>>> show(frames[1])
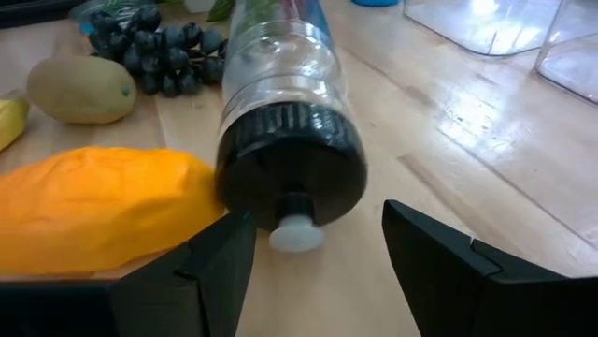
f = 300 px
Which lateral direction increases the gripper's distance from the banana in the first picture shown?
right
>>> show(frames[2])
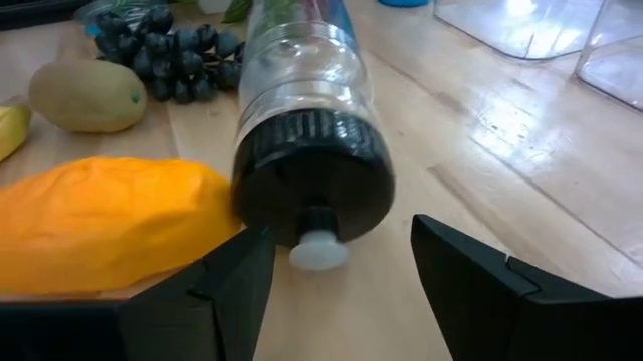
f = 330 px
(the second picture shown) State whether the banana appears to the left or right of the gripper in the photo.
left
